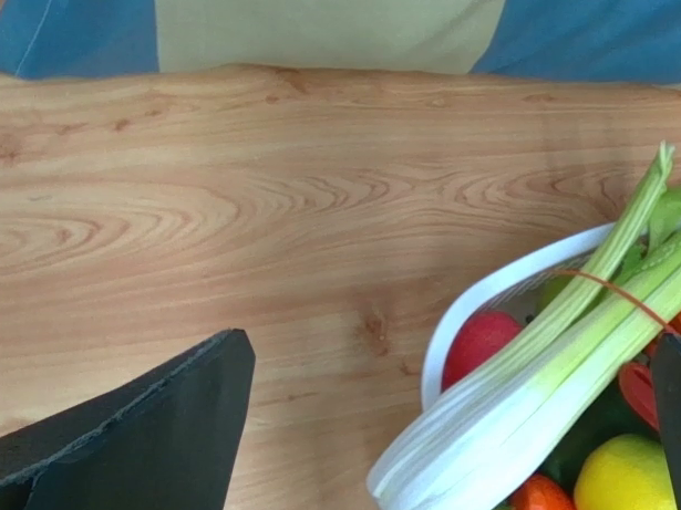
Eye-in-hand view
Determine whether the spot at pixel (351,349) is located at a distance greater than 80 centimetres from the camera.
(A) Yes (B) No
B
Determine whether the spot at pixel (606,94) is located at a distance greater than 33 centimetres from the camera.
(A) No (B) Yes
B
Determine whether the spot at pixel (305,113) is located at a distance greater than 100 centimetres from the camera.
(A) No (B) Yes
A
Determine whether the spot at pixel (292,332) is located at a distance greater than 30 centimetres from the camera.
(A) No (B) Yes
B
